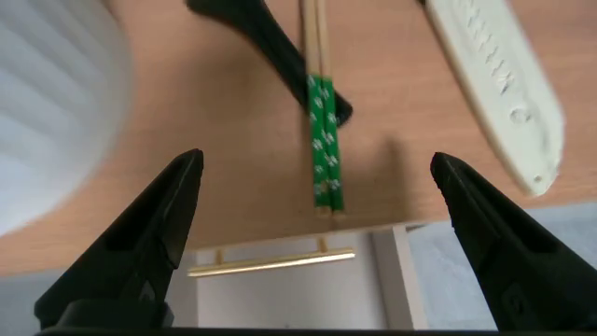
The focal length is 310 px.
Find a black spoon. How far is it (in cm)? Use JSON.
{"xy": [265, 43], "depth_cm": 17.1}
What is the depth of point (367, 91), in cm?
16.8
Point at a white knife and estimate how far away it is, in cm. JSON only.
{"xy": [494, 74], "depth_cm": 16.6}
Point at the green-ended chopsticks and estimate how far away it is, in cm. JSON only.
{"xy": [322, 140], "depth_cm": 15.0}
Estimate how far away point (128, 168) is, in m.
0.156
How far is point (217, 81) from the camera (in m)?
0.174
